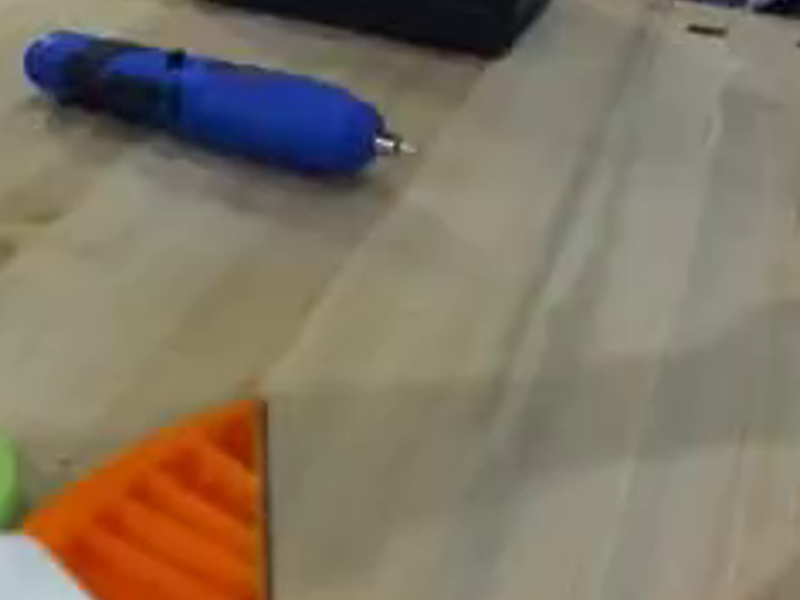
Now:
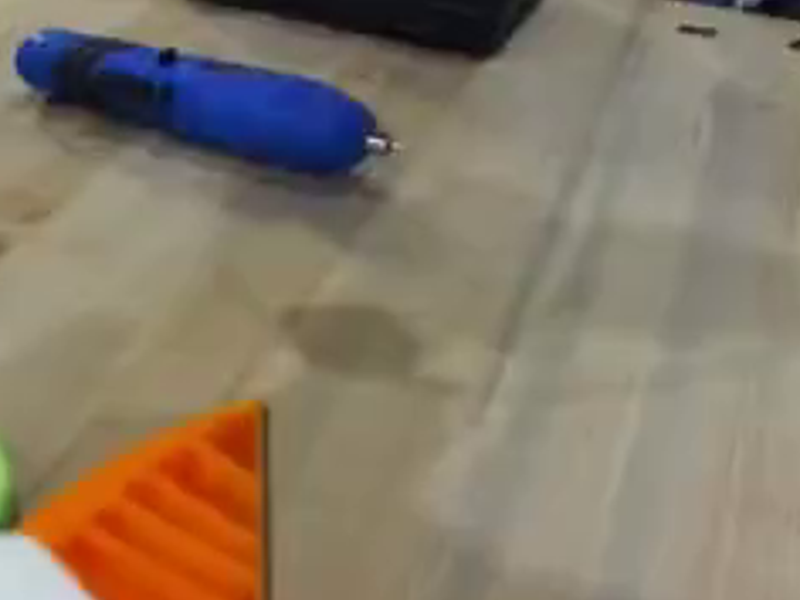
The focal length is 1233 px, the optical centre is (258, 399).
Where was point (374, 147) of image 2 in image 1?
[382, 148]
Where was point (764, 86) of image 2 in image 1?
[774, 85]
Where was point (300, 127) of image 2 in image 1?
[308, 128]
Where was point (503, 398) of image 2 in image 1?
[511, 399]
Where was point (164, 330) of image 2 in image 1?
[172, 331]
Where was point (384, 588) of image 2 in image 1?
[392, 588]
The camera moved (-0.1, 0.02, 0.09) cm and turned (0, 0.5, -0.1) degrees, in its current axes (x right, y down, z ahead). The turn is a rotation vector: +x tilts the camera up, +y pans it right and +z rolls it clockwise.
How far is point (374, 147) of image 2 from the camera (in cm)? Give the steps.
Match in image 1: (382, 148)
Lens distortion: small
With the camera's turn undone = (382, 148) rotated by (0, -0.5, 0.1) degrees = (372, 148)
Shift in x = 372 − 374 = -2 px, too small to triangulate
Depth ≈ 62.6 cm
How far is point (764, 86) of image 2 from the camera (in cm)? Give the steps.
Match in image 1: (774, 85)
Lens distortion: small
With the camera's turn undone = (774, 85) rotated by (0, -0.5, 0.1) degrees = (762, 87)
Shift in x = 762 − 764 = -2 px, too small to triangulate
Depth ≈ 78.7 cm
